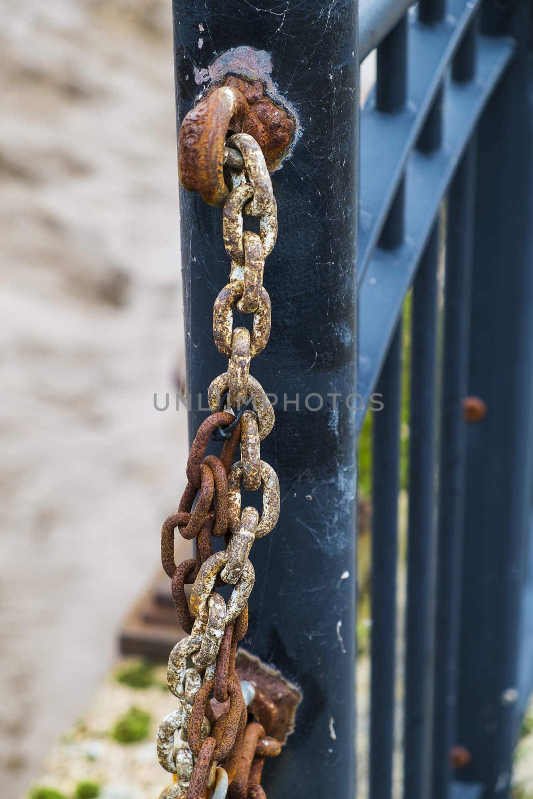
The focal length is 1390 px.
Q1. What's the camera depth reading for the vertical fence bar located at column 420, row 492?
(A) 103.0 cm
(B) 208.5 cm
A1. (A) 103.0 cm

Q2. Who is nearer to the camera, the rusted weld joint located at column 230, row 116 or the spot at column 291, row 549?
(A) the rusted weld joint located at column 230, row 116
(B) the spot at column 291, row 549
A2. (A) the rusted weld joint located at column 230, row 116

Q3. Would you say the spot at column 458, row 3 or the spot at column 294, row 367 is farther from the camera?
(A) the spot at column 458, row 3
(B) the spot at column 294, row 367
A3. (A) the spot at column 458, row 3

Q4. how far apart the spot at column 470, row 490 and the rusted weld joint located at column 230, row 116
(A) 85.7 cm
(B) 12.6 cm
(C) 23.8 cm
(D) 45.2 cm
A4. (A) 85.7 cm

